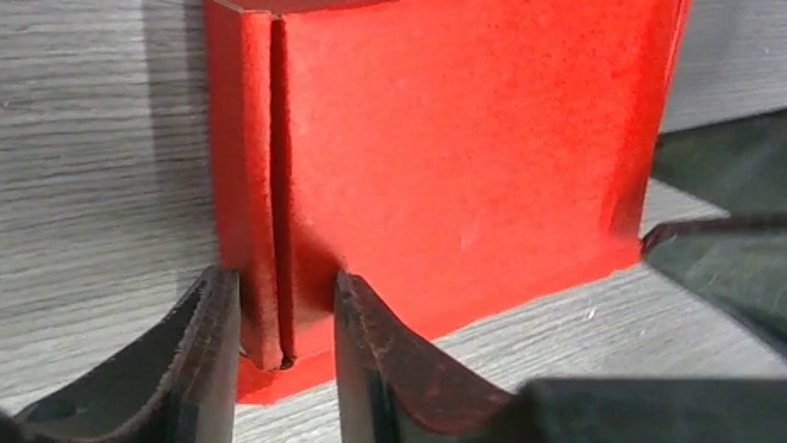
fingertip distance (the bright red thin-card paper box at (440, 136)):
48 mm
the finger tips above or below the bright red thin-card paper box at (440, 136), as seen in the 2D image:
below
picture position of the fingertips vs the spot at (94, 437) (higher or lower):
higher
